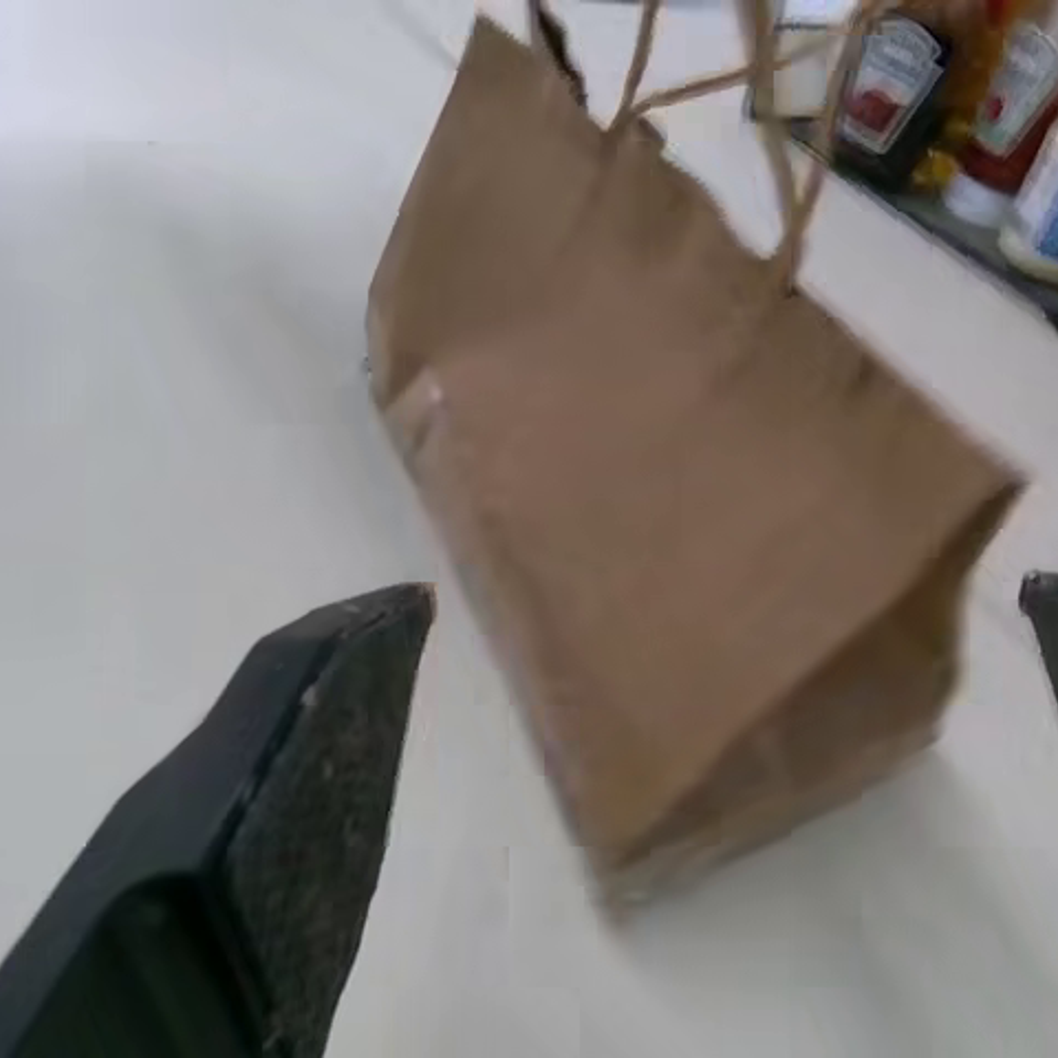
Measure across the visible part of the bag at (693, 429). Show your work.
True size: about 20.7 cm
Opposite edges: (517, 40), (858, 793)
Size in pixels = sqrt((858 - 517)^2 + (793 - 40)^2) = 827 px
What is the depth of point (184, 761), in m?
0.064
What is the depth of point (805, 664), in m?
0.147
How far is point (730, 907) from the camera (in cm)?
18.5
